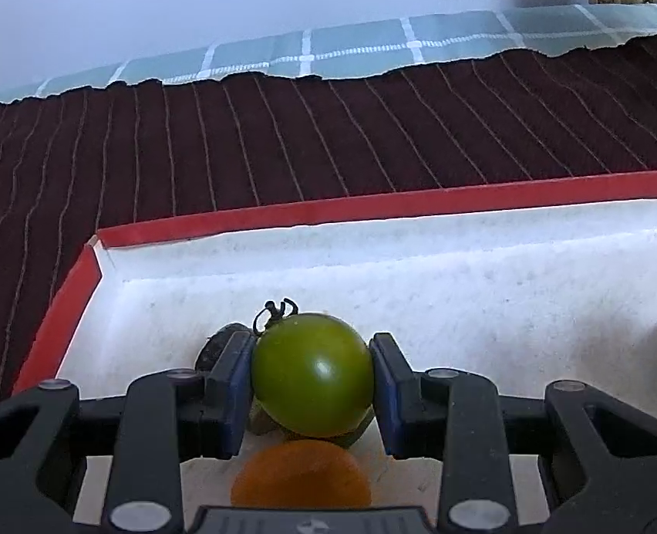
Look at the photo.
closer one (the spot at pixel (647, 158), the spot at pixel (146, 465)): The spot at pixel (146, 465).
farther object (the spot at pixel (83, 75) | the spot at pixel (591, 226)): The spot at pixel (83, 75).
depth diff the spot at pixel (98, 187) - the spot at pixel (507, 356): 5.1in.
the spot at pixel (628, 462) depth estimate: 2.8in.
line length the spot at pixel (628, 462) to the spot at pixel (507, 356): 6.1in.
